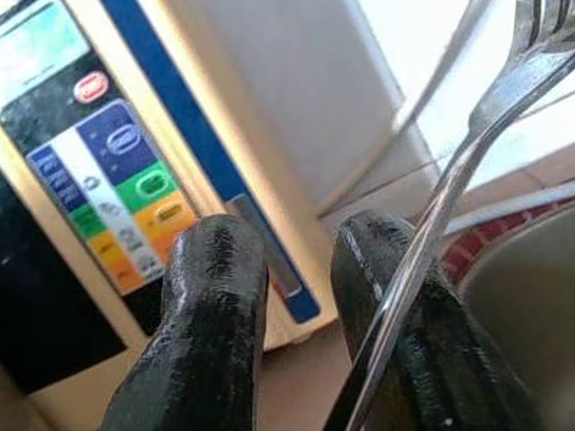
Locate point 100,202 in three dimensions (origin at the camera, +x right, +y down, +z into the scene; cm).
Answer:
(-10.9, -0.7, 33.7)

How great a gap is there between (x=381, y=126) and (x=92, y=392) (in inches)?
11.84

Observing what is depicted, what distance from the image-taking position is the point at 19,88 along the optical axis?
0.322m

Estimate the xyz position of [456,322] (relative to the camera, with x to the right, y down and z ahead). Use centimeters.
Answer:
(2.0, 1.3, 6.9)

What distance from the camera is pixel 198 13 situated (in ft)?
1.219

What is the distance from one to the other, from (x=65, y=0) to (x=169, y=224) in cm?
13.3

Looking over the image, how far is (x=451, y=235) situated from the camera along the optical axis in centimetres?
43.6

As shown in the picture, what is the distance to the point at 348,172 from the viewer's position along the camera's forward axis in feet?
1.632

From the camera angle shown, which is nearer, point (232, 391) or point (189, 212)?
point (232, 391)

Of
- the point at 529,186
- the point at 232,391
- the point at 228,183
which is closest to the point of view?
the point at 232,391

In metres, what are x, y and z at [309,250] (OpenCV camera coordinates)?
(0.013, 0.021, 0.353)

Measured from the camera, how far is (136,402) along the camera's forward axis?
0.061 meters

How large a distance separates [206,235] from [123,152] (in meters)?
0.248

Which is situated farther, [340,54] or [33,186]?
[340,54]

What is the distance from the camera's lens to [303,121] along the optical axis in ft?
1.602

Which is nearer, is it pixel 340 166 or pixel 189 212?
pixel 189 212

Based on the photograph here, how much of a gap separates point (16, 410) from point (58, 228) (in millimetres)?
117

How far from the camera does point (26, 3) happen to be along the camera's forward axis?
12.19 inches

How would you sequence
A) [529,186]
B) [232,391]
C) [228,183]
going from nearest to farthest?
[232,391], [228,183], [529,186]

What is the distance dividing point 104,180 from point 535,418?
306 mm

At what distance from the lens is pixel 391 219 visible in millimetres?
102

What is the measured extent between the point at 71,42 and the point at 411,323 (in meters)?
0.298

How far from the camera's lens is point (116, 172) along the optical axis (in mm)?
332
